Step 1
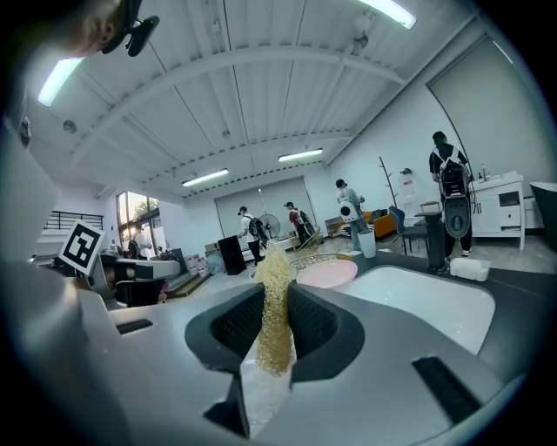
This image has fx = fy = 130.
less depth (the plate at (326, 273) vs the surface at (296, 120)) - the plate at (326, 273)
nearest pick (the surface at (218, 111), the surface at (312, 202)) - the surface at (218, 111)
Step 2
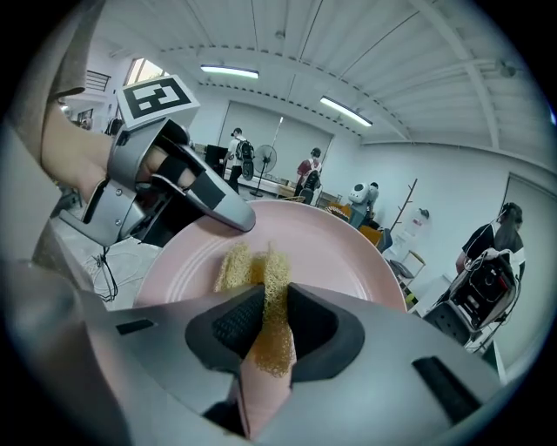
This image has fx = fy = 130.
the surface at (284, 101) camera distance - 3.05 metres
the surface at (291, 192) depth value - 4.09 metres
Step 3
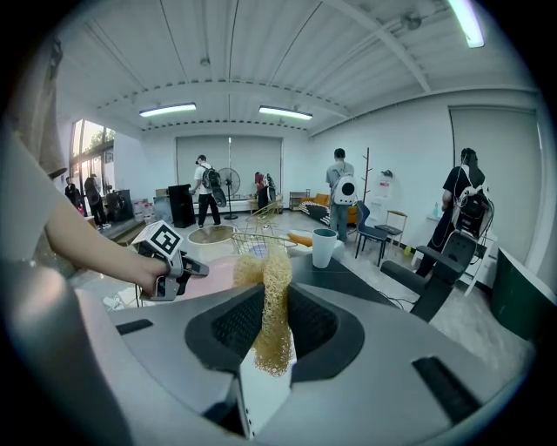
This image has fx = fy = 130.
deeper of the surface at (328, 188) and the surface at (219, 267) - the surface at (328, 188)
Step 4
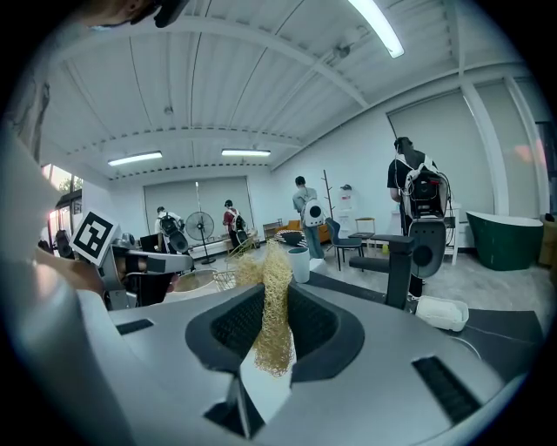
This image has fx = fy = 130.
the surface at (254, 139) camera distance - 2.61 metres
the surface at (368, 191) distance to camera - 2.27 metres
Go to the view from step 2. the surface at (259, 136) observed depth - 3.56 metres
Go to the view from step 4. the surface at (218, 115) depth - 1.82 metres
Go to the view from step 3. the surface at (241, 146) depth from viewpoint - 3.73 metres
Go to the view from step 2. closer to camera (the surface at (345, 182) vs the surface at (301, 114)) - the surface at (301, 114)
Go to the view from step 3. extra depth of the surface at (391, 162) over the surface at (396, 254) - 0.27 metres
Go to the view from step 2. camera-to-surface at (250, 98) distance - 2.98 metres
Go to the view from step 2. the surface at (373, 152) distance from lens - 3.06 metres
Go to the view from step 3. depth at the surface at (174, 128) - 2.82 metres
